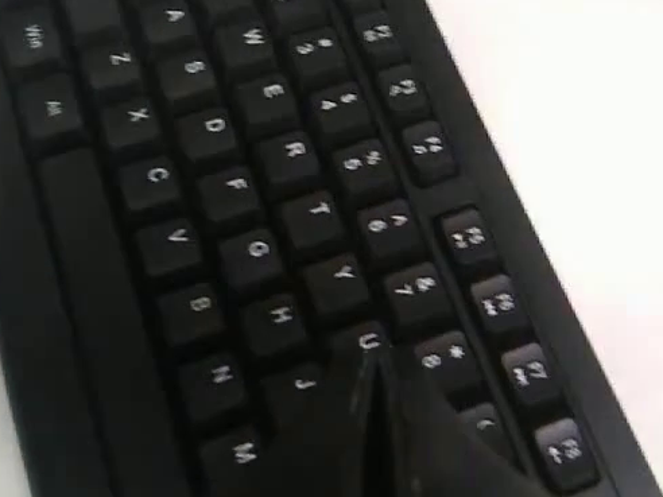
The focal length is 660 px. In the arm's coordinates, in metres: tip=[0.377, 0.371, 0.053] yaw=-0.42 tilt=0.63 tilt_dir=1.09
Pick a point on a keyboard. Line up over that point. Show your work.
Keyboard: pixel (237, 178)
Going straight down, the gripper lands at: (362, 430)
Gap right in the image ≈ -0.035 m
Gap up in the image ≈ 0.066 m
Image right, in the arm's axes = (cos(yaw), sin(yaw)) = (cos(-0.42), sin(-0.42)) = (0.913, -0.408)
Image up, in the arm's axes = (-sin(yaw), cos(yaw)) = (0.408, 0.913)
Move = gap right · image right + gap up · image up = -0.035 · (0.913, -0.408) + 0.066 · (0.408, 0.913) = (-0.005, 0.075) m
New position = tip + move = (0.377, 0.371) + (-0.005, 0.075) = (0.372, 0.446) m
Distance to move = √((-0.005)² + 0.075²) = 0.075 m
Already lined up (within 0.02 m)? 0.075 ≥ 0.02, so no
